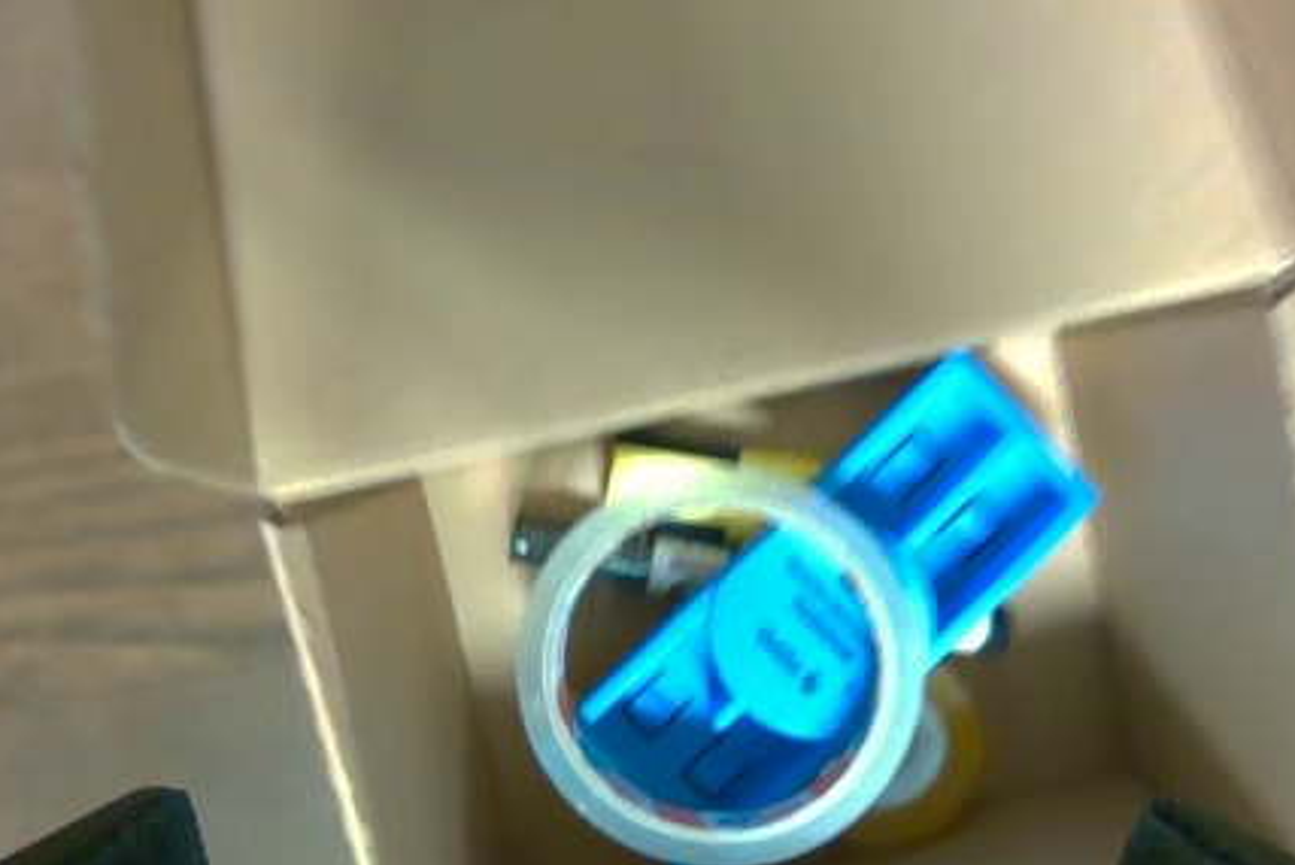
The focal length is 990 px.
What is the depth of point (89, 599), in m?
0.279
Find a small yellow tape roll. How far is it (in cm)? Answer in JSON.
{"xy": [932, 787], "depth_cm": 26.7}
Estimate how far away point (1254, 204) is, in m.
0.175
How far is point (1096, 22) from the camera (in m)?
0.181
